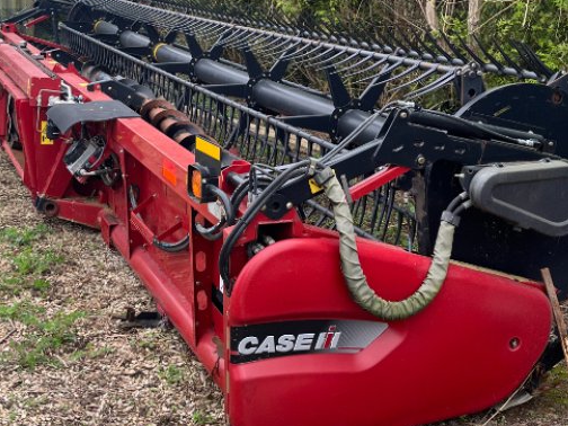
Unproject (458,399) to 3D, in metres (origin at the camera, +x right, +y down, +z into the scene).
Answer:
(0.56, 0.60, 2.78)

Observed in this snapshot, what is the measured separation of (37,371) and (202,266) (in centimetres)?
79

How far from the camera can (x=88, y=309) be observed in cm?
370

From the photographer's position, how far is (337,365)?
258 cm

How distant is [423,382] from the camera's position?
2.70 metres

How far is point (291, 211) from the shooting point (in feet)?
8.28

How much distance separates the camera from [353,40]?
14.9 feet

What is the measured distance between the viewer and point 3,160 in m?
6.10

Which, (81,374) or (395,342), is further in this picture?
(81,374)

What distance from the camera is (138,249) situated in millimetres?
4071

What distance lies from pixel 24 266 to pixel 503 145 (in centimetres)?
246

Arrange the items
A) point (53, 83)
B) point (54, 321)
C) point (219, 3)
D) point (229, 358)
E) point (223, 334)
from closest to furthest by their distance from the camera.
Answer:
point (229, 358) → point (223, 334) → point (54, 321) → point (53, 83) → point (219, 3)

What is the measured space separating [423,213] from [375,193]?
0.85m

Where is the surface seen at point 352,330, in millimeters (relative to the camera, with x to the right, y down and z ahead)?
(208, 360, 2592)

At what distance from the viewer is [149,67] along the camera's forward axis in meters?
5.52

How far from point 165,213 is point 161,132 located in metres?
0.39

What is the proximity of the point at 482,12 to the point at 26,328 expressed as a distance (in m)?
3.97

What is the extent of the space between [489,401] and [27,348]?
1755 millimetres

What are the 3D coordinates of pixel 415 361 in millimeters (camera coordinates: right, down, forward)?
(408, 461, 2653)

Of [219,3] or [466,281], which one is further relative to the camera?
[219,3]

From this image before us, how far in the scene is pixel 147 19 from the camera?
674 cm

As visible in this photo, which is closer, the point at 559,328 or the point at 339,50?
the point at 559,328

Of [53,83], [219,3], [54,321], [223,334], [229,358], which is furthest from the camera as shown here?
[219,3]
